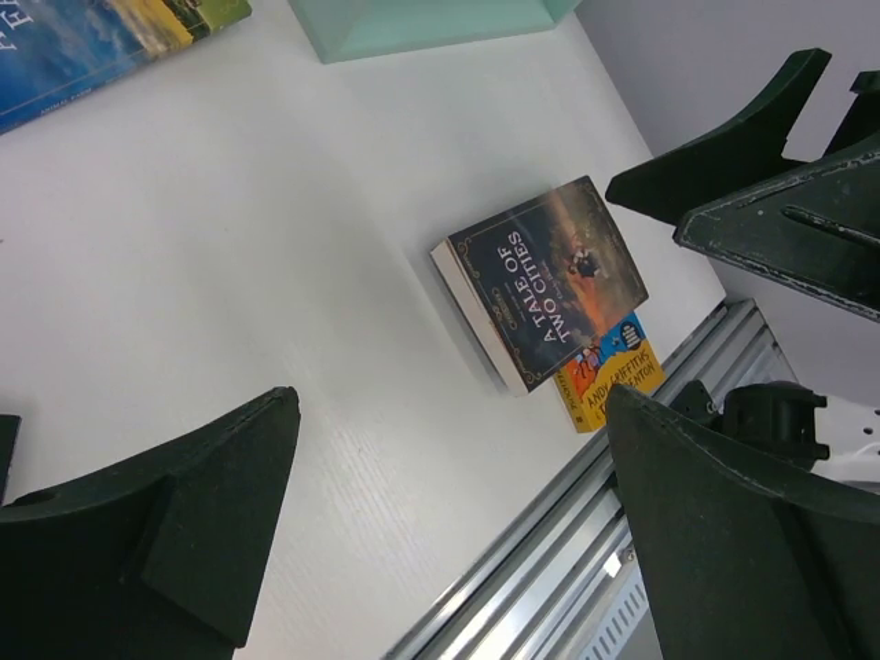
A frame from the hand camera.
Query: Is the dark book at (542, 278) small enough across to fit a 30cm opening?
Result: Yes
